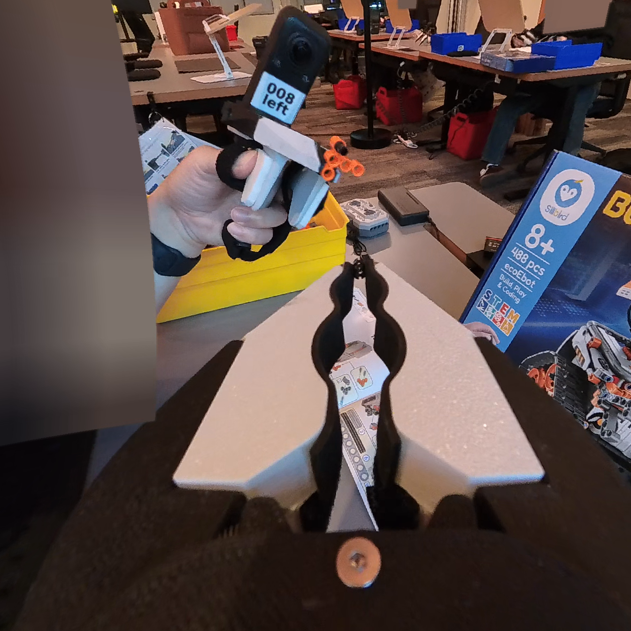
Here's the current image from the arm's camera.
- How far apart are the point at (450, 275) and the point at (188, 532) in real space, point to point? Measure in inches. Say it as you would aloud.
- twenty-one inches
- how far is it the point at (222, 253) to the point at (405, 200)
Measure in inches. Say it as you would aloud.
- sixteen inches
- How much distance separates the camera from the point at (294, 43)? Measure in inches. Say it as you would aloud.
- twelve inches
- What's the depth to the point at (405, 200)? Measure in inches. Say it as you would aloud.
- twenty-eight inches
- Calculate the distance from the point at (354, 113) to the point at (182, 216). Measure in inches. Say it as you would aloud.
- one hundred seventy-nine inches
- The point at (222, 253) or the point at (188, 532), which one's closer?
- the point at (188, 532)
